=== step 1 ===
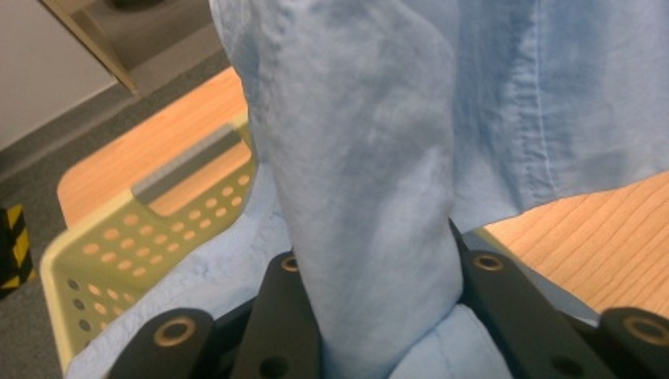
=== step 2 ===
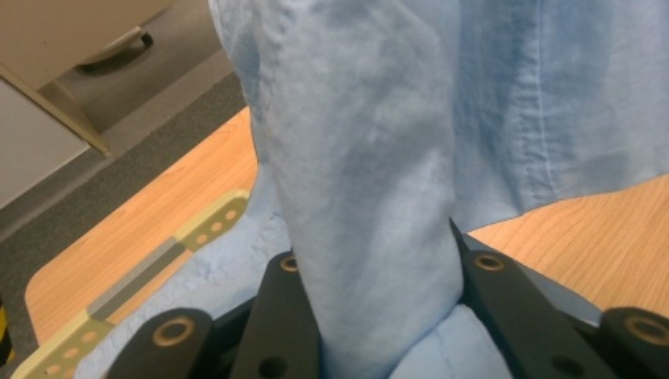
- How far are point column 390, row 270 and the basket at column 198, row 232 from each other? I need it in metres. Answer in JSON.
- {"result_m": 0.244}
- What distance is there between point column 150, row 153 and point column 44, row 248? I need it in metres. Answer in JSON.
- {"result_m": 0.470}
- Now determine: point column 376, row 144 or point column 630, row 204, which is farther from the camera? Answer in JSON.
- {"result": "point column 630, row 204"}
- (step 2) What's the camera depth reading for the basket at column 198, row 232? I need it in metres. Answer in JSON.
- {"result_m": 0.274}
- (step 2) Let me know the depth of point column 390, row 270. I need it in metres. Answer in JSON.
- {"result_m": 0.063}
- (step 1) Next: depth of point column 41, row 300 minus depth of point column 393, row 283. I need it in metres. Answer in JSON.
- {"result_m": 0.903}
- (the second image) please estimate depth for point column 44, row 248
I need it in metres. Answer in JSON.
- {"result_m": 1.171}
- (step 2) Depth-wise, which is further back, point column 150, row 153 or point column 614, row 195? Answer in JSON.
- {"result": "point column 150, row 153"}
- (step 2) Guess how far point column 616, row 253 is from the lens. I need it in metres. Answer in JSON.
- {"result_m": 0.275}
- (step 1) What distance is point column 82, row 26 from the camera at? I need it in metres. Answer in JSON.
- {"result_m": 1.207}
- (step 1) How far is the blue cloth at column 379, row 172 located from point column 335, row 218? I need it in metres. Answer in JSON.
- {"result_m": 0.011}
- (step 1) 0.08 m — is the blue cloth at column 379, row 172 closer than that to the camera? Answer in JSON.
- {"result": true}
